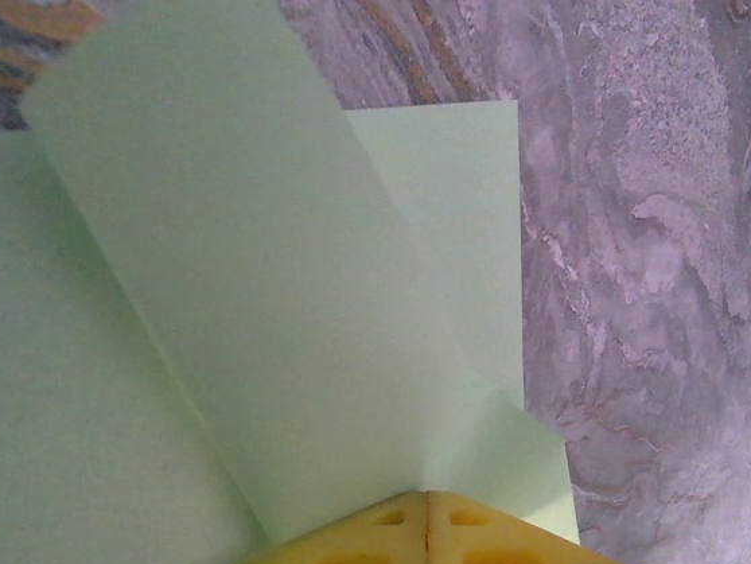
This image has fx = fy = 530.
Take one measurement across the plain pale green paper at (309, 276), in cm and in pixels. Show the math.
Physical size ≈ 3.8 cm
Opposite edges: (171, 368), (400, 217)
Apparent size = √((400 − 171)² + (368 − 217)²) = 274 px
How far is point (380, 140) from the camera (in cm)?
7.5
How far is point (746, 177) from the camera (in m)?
0.18
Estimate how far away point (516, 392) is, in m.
0.11
